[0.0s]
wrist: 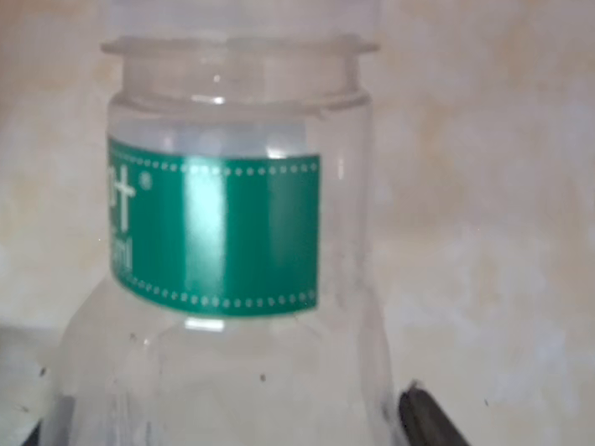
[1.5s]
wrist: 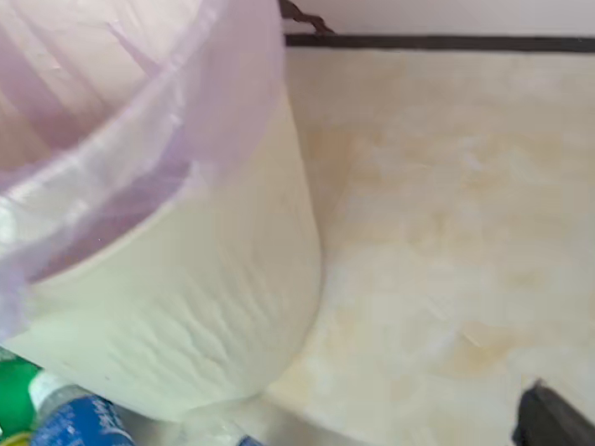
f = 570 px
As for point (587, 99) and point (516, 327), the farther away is point (587, 99).
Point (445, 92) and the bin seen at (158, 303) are 14.3 inches apart.
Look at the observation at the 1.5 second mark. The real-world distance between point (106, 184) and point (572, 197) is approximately 15.3 inches.
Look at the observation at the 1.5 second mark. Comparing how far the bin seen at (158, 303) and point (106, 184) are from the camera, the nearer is point (106, 184).
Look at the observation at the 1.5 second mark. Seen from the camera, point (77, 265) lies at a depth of 9.0 inches.
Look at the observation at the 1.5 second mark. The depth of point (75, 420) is 15.7 inches.
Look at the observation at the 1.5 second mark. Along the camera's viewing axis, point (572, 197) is 18.4 inches out.
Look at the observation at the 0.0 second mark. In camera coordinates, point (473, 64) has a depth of 14.2 inches.
